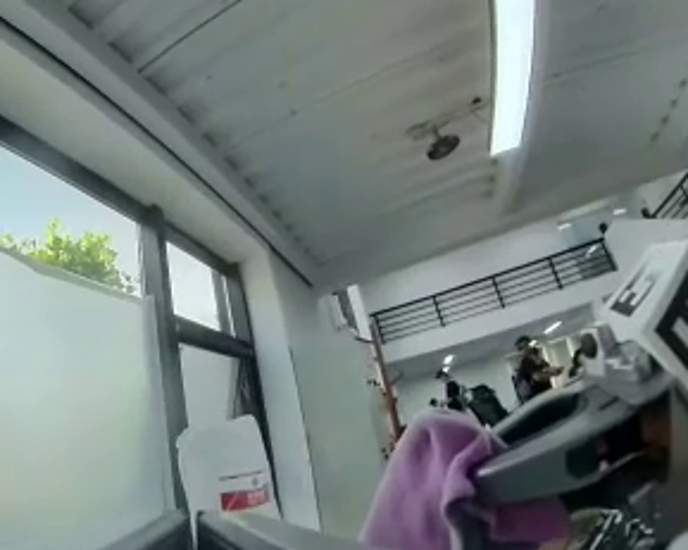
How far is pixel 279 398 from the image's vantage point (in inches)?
91.48

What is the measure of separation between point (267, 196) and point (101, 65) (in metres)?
1.649

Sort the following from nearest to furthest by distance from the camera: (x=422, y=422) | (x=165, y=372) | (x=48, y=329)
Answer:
(x=422, y=422) < (x=48, y=329) < (x=165, y=372)

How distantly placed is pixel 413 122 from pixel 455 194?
1.216 m

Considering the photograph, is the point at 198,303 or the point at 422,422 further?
the point at 198,303

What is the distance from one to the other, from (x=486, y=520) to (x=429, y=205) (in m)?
3.606

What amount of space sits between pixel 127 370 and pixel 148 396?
0.175m

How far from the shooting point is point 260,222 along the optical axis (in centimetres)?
264.9

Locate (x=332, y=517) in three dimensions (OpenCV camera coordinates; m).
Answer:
(0.032, 1.475, 1.989)

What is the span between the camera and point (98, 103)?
1.227 m

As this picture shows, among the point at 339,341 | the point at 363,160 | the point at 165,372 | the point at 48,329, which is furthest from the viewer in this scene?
the point at 363,160

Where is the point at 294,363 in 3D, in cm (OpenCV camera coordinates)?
(-31.7, 59.6, 241.1)

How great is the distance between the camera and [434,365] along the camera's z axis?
8651mm

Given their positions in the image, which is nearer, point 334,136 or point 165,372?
point 165,372

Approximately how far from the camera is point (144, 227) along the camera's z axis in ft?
5.944

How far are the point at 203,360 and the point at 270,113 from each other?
60.11 inches

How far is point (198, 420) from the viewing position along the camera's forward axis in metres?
1.700

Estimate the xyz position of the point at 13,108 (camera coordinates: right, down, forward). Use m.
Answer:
(-1.234, -0.763, 0.982)

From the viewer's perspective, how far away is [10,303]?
84.1 cm

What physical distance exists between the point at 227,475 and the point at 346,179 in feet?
7.869

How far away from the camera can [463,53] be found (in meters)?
2.082

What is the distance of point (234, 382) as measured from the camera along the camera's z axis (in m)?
2.275
